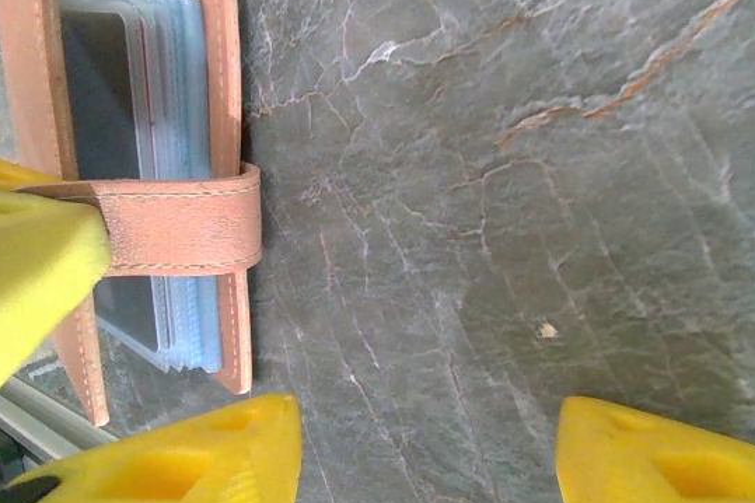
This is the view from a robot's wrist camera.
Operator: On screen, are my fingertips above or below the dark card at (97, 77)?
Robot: The fingertips appear below the dark card at (97, 77) in the image.
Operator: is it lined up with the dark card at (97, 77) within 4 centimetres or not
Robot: no
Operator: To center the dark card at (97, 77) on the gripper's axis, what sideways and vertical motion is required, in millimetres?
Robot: It's 70 millimetres left and 48 millimetres up.
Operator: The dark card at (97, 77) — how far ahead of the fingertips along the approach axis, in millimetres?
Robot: Something like 46 millimetres.
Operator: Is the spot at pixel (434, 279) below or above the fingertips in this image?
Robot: In the image, the spot at pixel (434, 279) is above the fingertips.
